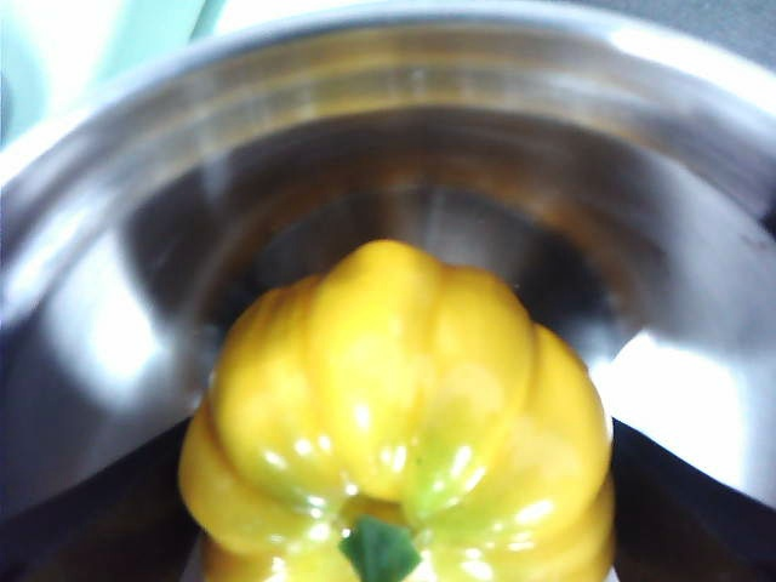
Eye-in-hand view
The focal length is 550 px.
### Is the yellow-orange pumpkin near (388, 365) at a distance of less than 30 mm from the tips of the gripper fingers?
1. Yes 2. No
2.

